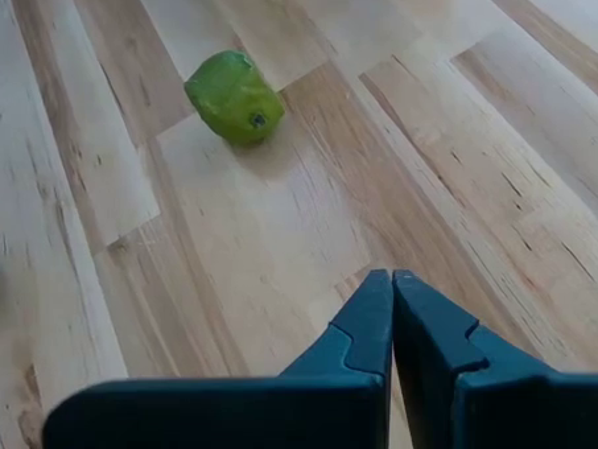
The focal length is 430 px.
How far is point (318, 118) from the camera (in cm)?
23.7
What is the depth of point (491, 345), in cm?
6.6
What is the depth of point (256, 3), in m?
0.279
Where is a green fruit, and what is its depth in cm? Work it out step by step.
Position in the image: (232, 97)
Opposite edges: (205, 62), (263, 138)
Size in pixels = √((263 − 205)² + (138 − 62)²) = 96 px
Physical size ≈ 4.7 cm
Distance from the camera = focal length × physical size ÷ size in pixels = 430 × 4.7 ÷ 96 = 21.1 cm
